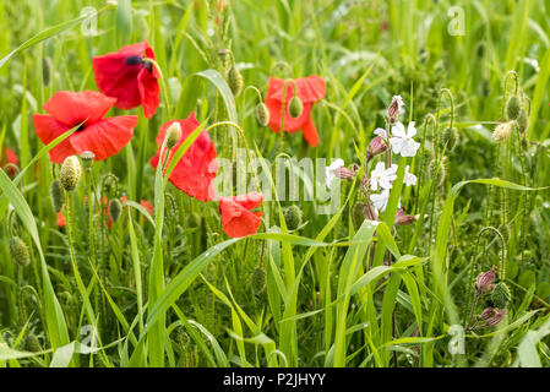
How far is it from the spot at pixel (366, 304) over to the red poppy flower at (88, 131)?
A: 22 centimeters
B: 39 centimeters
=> A
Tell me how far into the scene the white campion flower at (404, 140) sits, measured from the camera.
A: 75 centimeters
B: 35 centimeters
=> A
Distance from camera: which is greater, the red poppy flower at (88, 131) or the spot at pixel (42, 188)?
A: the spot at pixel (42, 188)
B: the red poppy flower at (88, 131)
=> A
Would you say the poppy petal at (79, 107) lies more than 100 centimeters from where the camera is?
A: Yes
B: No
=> B
